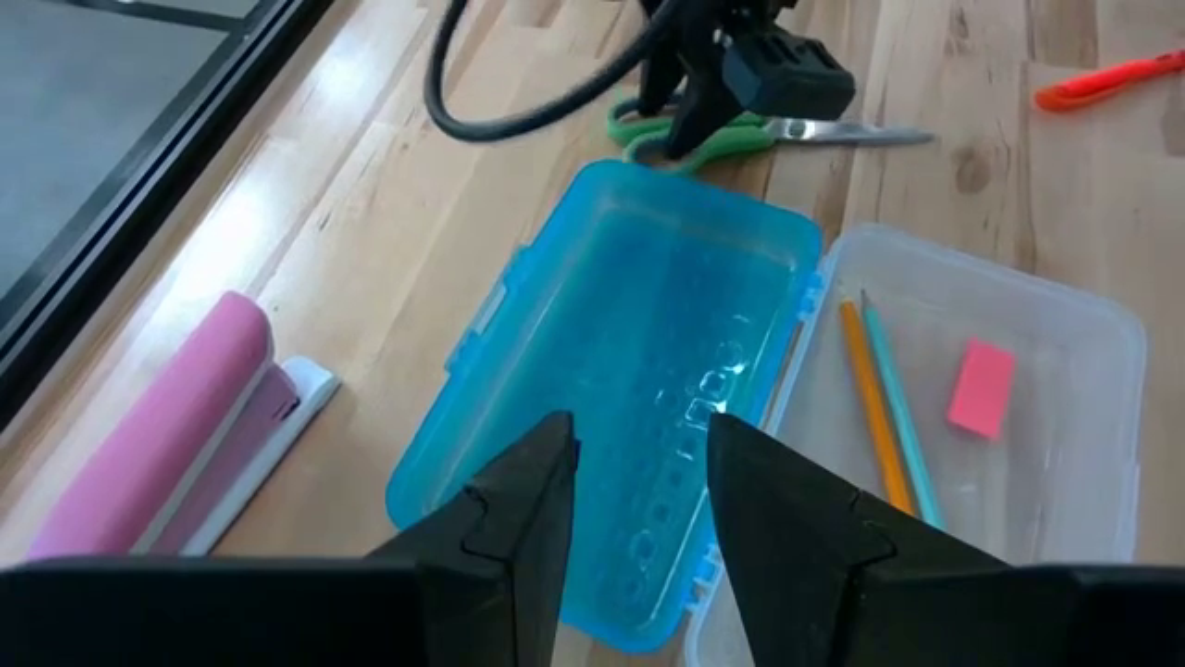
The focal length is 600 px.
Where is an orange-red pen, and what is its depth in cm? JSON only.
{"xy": [1087, 89], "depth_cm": 35.5}
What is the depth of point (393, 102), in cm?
42.0
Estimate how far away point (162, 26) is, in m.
2.05
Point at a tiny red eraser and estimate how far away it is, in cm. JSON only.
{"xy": [976, 410], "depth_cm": 27.5}
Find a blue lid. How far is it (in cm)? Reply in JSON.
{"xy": [632, 330], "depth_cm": 32.0}
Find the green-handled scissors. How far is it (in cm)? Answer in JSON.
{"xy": [754, 132], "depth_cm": 36.1}
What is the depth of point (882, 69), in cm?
38.8
